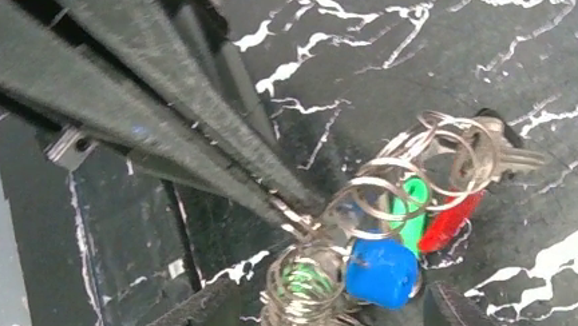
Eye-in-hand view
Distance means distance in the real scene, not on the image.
pixel <0, 311> to pixel <20, 287> straight line = 0.02 m
pixel <311, 178> to pixel <428, 31> straight line = 0.10 m
pixel <483, 31> to pixel <47, 175> straight line = 0.30 m
closest between pixel <483, 31> and pixel <0, 311> = pixel <483, 31>
range to pixel <170, 319> = 0.11 m
pixel <20, 287> vs pixel <428, 31> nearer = pixel <428, 31>
